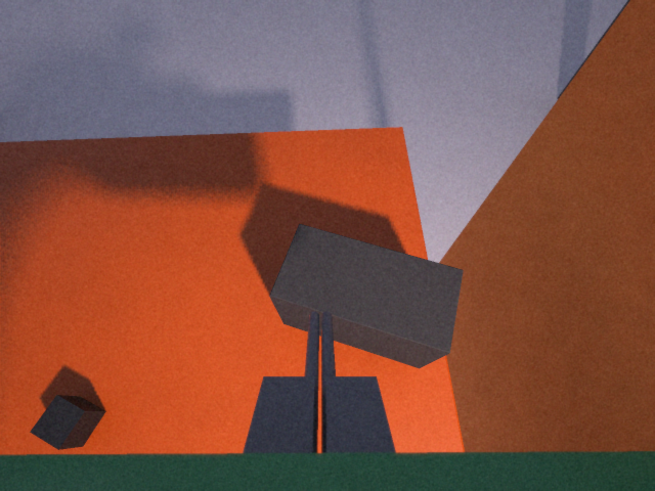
**Seen from the camera, which is farther off, pixel (420, 103) or the block @ (68, 421)? Format: JSON**
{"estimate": "pixel (420, 103)"}

**Give the depth of the box @ (369, 296) relative to the camera. (Unit: millimeters) Format: JSON**
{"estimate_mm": 246}

**Which of the two, pixel (8, 38) or pixel (192, 250), is further from the camera? Format: JSON**
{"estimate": "pixel (8, 38)"}

**How far apart are the box @ (369, 296) and the block @ (68, 421) in real space, point to point? (Unit: millimeters) Format: JSON**
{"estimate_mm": 253}

